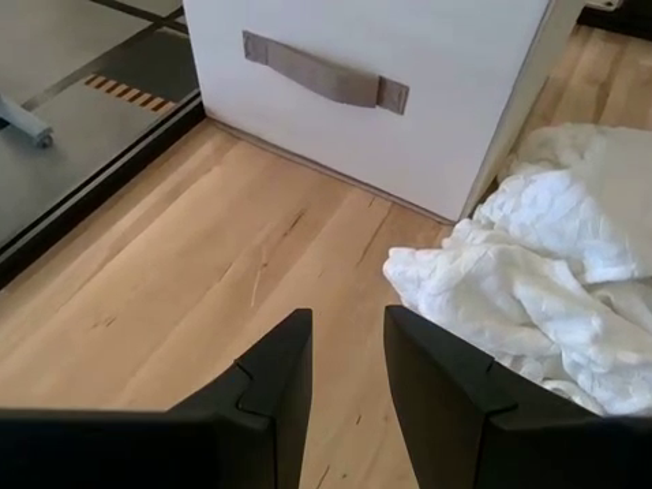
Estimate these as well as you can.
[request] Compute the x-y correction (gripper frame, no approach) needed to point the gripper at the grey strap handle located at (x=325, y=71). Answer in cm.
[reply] right by 0.5 centimeters / up by 6.8 centimeters
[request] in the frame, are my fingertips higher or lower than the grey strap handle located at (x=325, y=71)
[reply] lower
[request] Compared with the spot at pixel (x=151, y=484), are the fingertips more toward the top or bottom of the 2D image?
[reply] top
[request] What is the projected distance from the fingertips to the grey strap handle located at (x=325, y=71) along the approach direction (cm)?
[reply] 25.4 centimeters
